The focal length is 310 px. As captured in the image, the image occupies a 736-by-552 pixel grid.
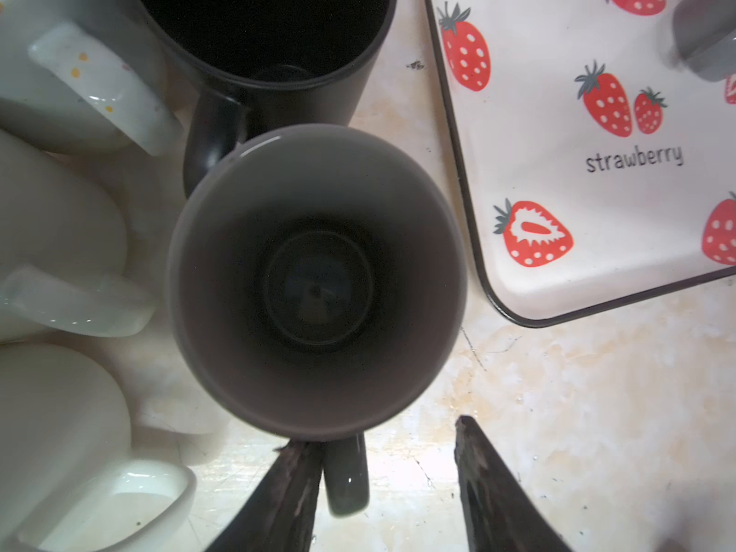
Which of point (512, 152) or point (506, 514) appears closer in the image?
point (506, 514)

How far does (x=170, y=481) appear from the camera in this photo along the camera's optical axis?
0.540ft

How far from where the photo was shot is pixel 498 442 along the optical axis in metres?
0.21

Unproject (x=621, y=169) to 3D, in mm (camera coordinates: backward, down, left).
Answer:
(-240, -83, -211)

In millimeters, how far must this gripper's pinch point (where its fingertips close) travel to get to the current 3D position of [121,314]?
115

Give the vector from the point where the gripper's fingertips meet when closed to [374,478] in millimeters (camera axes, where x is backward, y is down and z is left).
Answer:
(-100, 70, 0)

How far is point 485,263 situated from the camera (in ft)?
0.70

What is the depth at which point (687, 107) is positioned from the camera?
259mm

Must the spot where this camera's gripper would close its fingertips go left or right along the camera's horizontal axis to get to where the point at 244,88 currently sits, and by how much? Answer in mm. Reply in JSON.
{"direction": "left", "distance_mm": 43}

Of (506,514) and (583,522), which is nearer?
(506,514)

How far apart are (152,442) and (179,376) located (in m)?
0.03

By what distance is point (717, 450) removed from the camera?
24.6 centimetres

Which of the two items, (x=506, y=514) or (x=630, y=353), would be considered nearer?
(x=506, y=514)

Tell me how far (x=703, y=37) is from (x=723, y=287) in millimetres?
207

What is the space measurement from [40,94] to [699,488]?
46.4cm

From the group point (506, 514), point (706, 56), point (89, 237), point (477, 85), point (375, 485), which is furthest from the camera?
point (706, 56)

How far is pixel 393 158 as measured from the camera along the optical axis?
89 millimetres

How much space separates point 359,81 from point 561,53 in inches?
8.97

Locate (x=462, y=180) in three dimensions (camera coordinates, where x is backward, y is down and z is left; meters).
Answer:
(-0.197, -0.059, -0.062)

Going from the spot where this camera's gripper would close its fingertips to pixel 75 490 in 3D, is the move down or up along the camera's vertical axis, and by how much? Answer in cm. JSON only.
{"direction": "down", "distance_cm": 3.1}

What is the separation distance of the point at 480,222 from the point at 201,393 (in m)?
0.20

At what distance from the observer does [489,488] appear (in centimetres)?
7.0

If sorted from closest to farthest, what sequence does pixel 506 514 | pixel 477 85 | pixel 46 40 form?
pixel 506 514
pixel 46 40
pixel 477 85

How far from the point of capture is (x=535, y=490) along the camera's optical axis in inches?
8.47

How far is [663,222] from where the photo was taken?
24.6cm

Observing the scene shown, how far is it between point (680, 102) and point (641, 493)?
31.4 centimetres

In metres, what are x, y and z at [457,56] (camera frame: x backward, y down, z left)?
(-0.217, -0.151, -0.066)
